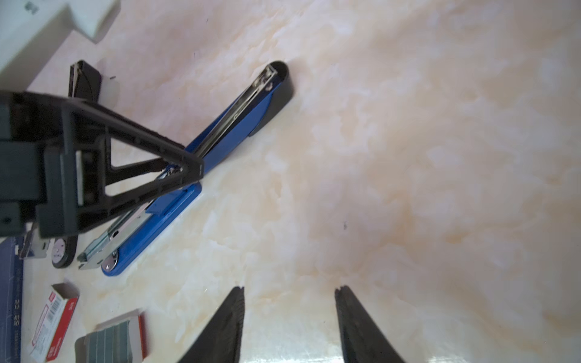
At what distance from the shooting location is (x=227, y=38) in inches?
9.78

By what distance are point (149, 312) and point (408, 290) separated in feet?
0.79

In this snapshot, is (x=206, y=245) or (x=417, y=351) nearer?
(x=417, y=351)

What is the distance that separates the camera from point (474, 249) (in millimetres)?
128

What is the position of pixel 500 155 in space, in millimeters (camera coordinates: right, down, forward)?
(139, -16, 133)

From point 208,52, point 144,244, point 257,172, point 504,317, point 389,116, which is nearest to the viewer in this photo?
point 504,317

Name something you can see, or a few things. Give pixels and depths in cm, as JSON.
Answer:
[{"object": "staples", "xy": [110, 342], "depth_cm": 20.9}]

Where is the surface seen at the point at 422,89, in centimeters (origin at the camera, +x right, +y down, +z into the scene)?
(10.4, -6.8, 15.8)

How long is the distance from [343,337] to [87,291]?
0.32 metres

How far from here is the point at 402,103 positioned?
16.1cm

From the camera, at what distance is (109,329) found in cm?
21.4

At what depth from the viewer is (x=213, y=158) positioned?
0.19m

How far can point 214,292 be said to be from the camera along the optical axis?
185 mm

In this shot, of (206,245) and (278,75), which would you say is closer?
(278,75)

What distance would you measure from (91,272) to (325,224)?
294mm

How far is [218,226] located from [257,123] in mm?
100

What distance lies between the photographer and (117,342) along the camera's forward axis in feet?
0.68

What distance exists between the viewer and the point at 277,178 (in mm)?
186
